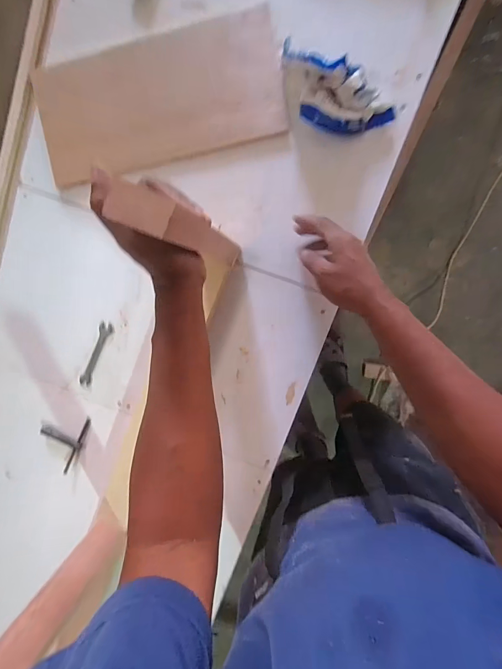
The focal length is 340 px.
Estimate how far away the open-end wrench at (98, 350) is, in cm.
56.2
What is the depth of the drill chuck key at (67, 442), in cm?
58.5
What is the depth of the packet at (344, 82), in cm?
44.2
